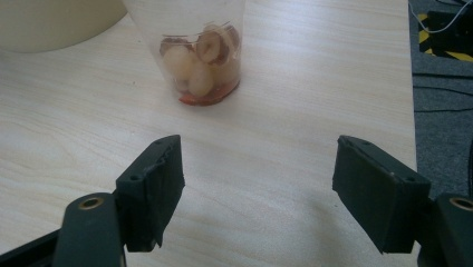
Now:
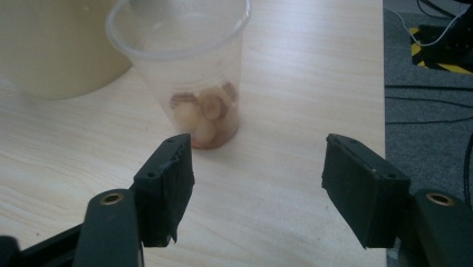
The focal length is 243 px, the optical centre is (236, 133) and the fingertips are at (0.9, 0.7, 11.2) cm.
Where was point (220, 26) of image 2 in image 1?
out of view
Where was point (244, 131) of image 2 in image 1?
[247, 87]
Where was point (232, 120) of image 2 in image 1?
[233, 72]
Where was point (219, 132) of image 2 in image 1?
[217, 84]
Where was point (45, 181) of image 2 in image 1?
[11, 139]
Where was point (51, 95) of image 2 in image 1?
[25, 46]
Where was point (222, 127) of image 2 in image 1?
[221, 78]
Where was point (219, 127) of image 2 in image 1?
[217, 77]
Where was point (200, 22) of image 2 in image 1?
out of view
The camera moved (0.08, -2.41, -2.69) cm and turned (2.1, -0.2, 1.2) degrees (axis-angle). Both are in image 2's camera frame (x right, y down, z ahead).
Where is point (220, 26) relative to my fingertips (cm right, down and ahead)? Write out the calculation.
Match in image 1: out of view, so can't triangulate
Depth: about 15.8 cm
Right of the camera = (x - centre x) * depth / focal length = (220 - 236) * 15.8 / 243 = -1.0 cm
Down from the camera = (y - centre y) * depth / focal length = (26 - 133) * 15.8 / 243 = -7.0 cm
Offset = (right, down, depth) - fingertips = (-1.0, -7.0, 15.8) - (0.9, 0.7, 11.2) = (-1.9, -7.7, 4.6) cm
Between the fingers? no
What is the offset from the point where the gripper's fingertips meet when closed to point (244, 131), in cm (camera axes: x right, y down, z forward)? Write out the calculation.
Match in image 1: (247, 87)
Lens distortion: small
Without the rotation = (247, 87) rotated by (-2.1, 0.2, -1.2) degrees = (247, 96)
Disparity in y = 96 - 131 = -35 px
Pixels from centre = 96 - 133 = -37 px
Depth = (focal length * move down - pixels from centre * move ahead) / disparity = (243 * (-2.41) - (-37) * (-2.69)) / (-35) = (-585.63 - 99.53) / (-35) = -685.16 / (-35) = 19.6 cm
Right of the camera = (x - centre x) * depth / focal length = (244 - 236) * 19.6 / 243 = 0.6 cm
Down from the camera = (y - centre y) * depth / focal length = (131 - 133) * 19.6 / 243 = -0.2 cm
Offset = (right, down, depth) - fingertips = (0.6, -0.2, 19.6) - (0.9, 0.7, 11.2) = (-0.3, -0.9, 8.4) cm
Between the fingers? no
